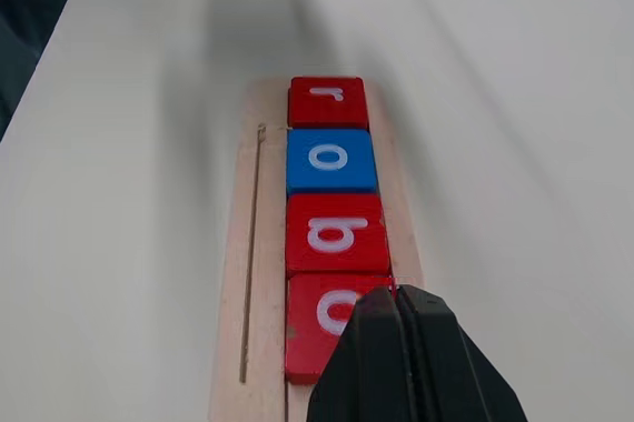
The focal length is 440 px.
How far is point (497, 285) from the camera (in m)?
0.149
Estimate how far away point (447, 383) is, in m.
0.064
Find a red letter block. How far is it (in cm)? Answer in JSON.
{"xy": [335, 229], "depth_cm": 14.3}
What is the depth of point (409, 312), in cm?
7.9
